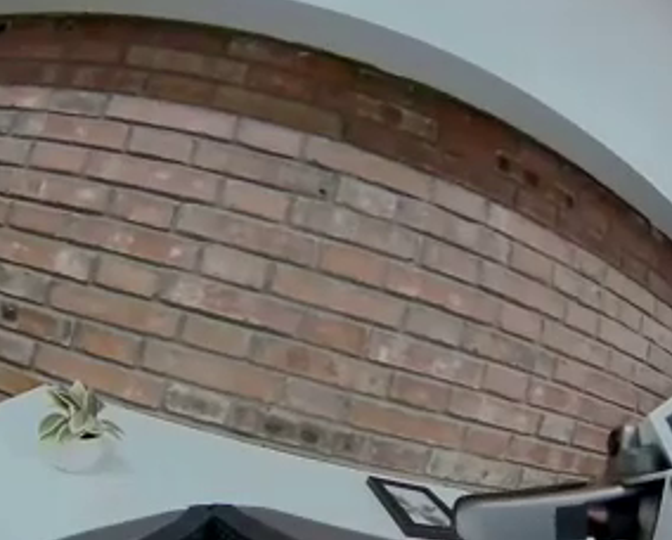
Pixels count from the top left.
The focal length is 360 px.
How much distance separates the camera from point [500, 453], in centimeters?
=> 67.2 centimeters.
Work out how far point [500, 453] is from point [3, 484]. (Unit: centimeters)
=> 80.3 centimeters.
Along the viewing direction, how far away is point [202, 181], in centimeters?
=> 55.8 centimeters.
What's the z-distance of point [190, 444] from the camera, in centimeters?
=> 44.1 centimeters.
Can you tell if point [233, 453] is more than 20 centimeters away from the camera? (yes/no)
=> Yes.
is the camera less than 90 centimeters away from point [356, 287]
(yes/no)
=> Yes.
